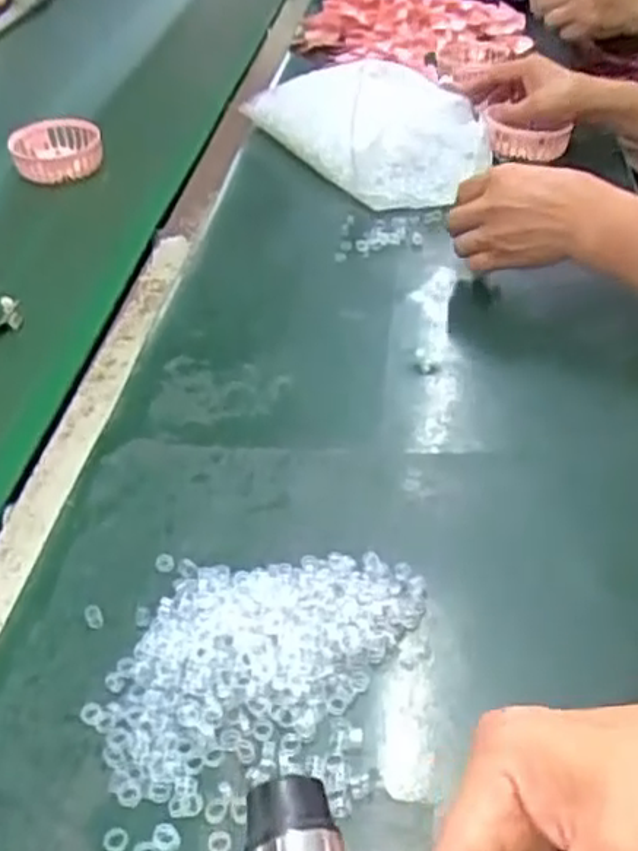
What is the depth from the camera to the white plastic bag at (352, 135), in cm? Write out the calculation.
Opposite edges: (275, 85), (451, 205)
Physical size across the view: about 21.8 cm
Apparent size = sqrt((451 - 275)^2 + (205 - 85)^2) = 213 px
Focal length: about 880 px
Distance = focal length * physical size / apparent size = 880 * 21.8 / 213 = 90.1 cm
